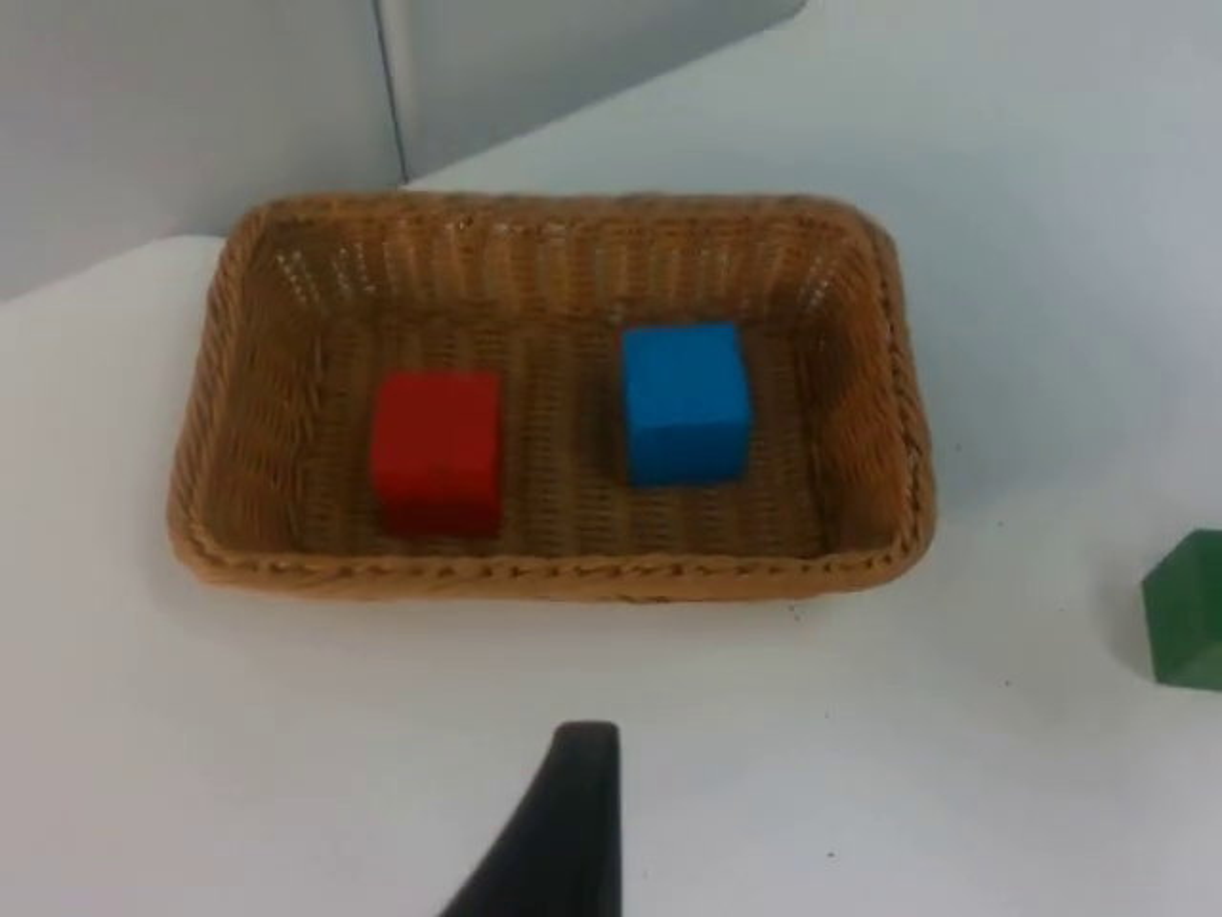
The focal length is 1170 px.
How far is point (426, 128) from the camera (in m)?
0.641
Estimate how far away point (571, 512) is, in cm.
51.0
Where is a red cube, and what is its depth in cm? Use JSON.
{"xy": [434, 453], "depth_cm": 46.1}
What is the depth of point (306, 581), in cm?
43.1
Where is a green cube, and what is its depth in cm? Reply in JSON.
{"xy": [1180, 591], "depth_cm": 47.5}
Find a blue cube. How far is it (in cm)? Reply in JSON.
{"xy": [684, 373], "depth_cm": 48.4}
